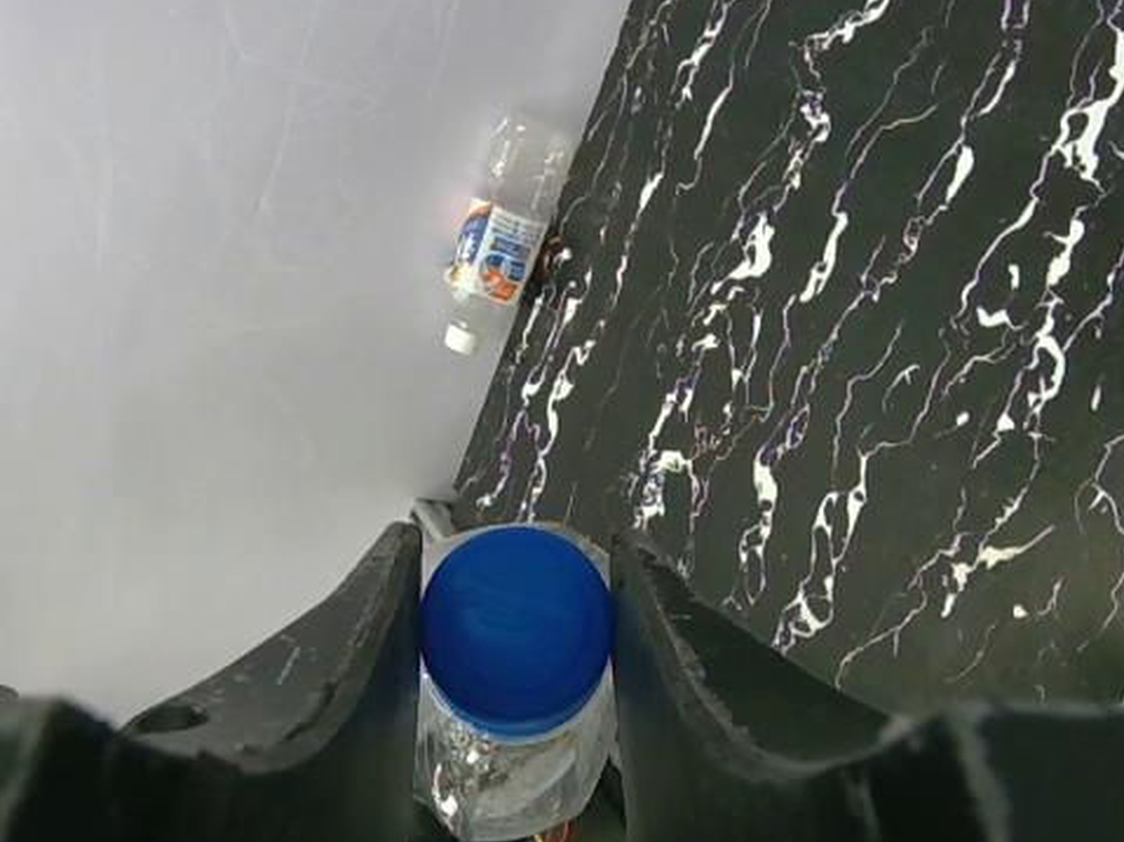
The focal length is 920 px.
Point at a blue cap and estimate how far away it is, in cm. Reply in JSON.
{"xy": [517, 610], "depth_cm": 13.7}
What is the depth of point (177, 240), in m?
0.677
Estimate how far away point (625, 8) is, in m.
0.707
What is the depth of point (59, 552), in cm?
74.6
